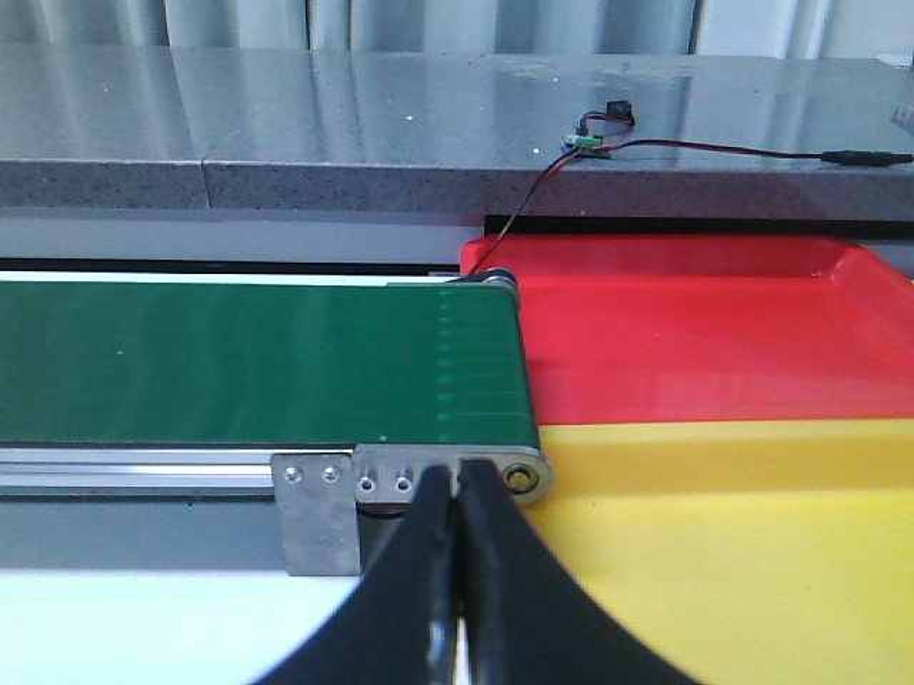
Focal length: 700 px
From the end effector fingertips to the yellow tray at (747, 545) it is 263 mm.
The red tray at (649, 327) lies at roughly 520 mm from the camera.
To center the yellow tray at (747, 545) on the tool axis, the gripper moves 133 mm right and 142 mm down.
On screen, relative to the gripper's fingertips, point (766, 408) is higher.
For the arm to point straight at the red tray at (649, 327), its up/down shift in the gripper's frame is 113 mm down.
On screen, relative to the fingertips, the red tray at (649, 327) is higher.
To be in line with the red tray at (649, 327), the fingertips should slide 139 mm right.
